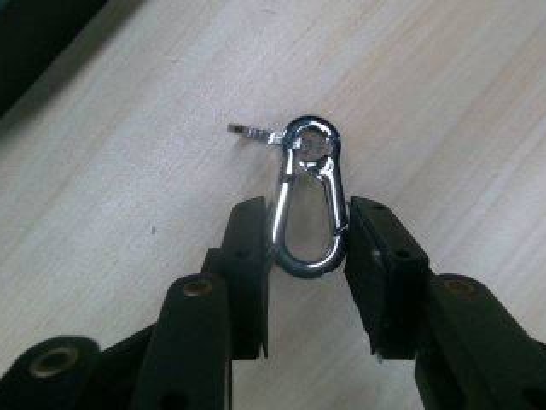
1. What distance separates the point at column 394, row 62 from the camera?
12.2 cm.
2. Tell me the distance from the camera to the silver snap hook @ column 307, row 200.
12.2 cm.
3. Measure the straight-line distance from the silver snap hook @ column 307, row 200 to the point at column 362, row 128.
3.0 cm.
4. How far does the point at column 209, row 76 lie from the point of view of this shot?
11.8 cm.
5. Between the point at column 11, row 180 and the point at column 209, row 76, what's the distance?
7.0 cm.
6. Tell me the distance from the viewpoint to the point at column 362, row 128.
12.3 cm.
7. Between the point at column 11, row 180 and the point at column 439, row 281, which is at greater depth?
The point at column 11, row 180.
